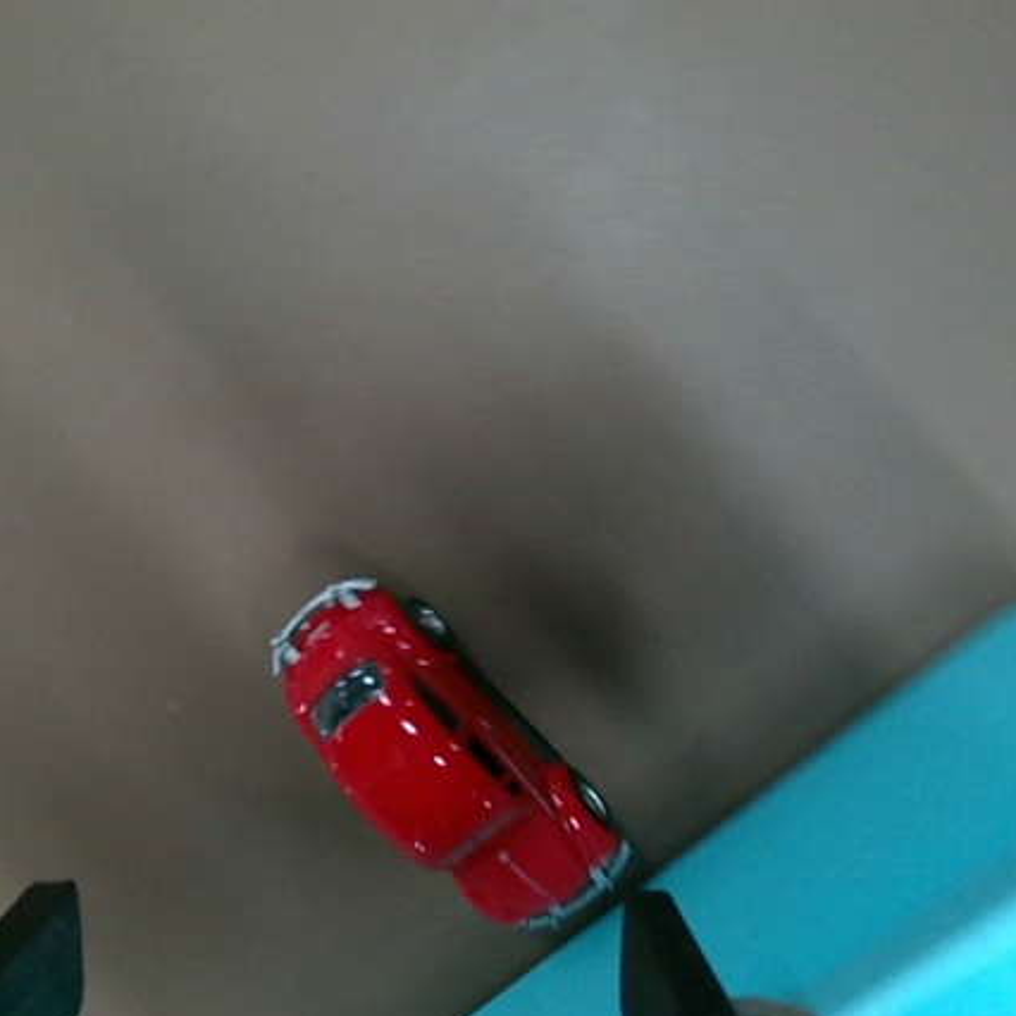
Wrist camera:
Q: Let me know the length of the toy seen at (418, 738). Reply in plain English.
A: It's 10.6 cm long.
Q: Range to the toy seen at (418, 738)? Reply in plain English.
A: Estimated at 22.5 cm.
